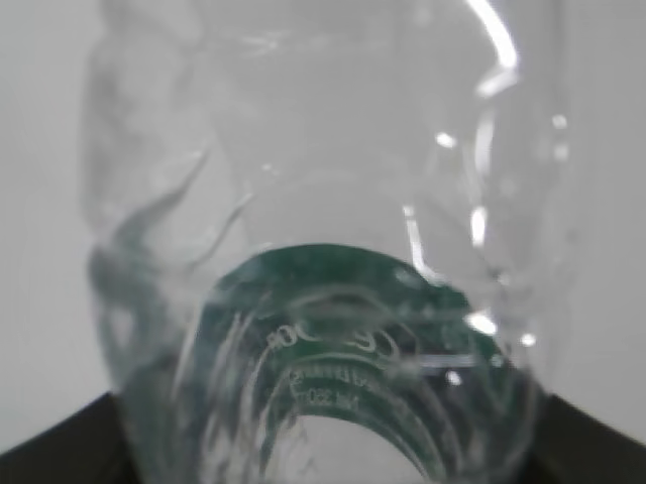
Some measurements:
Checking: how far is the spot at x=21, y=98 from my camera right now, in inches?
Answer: Maybe 13.8 inches.
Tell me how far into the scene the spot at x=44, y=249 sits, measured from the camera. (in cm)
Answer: It's 35.1 centimetres away.
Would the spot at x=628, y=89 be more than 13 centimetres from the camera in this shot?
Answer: Yes.
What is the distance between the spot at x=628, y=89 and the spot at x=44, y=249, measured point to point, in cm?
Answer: ~38.7 centimetres
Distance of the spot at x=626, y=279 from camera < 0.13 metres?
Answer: No.
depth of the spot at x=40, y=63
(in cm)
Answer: Close to 35.0 centimetres.
